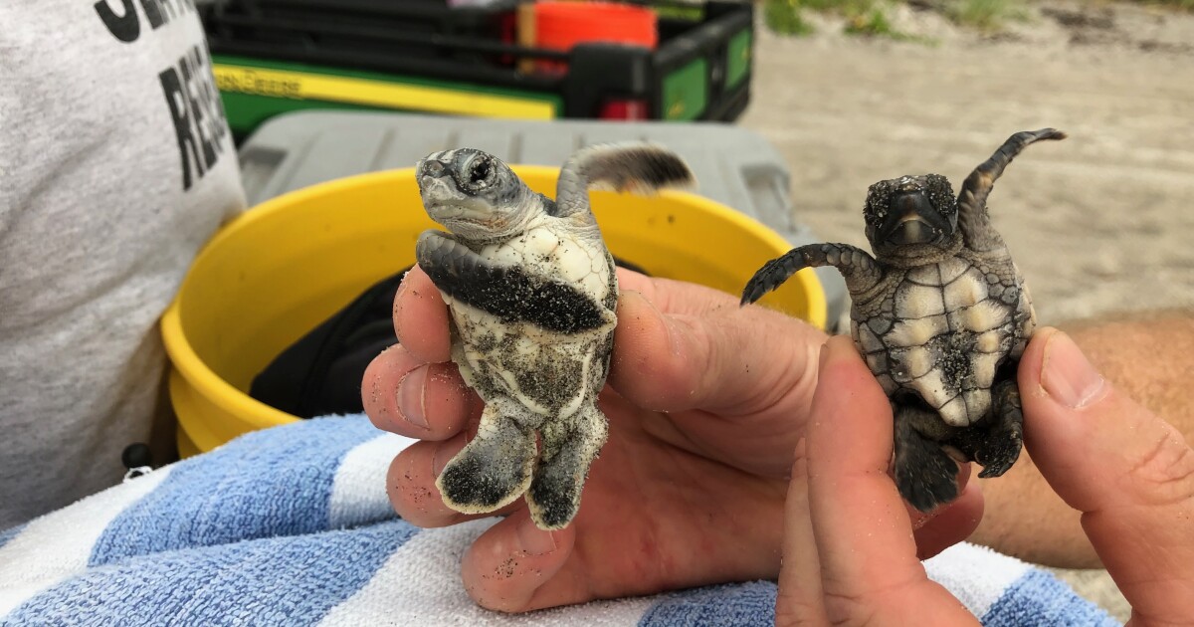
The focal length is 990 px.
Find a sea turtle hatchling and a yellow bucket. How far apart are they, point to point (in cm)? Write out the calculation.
Sea turtle hatchling: pixel (530, 315), depth ~ 21.4 cm
Yellow bucket: pixel (372, 247), depth ~ 45.0 cm
Offset across the image ~ 9.3 cm
Depth offset = 45.0 - 21.4 = 23.6 cm
Distance = sqrt(offset across the image**2 + depth offset**2) = sqrt(9.3**2 + 23.6**2) = 25.4 cm
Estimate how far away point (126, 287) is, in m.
0.33
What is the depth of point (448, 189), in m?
0.20
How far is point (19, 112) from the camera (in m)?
0.28
